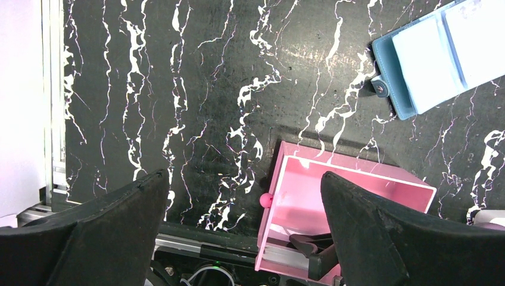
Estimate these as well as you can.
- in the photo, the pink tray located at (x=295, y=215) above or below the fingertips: below
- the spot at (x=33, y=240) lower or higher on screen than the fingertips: lower
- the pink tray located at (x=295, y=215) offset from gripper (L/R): right 7.1 centimeters
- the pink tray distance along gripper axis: 7.5 centimeters
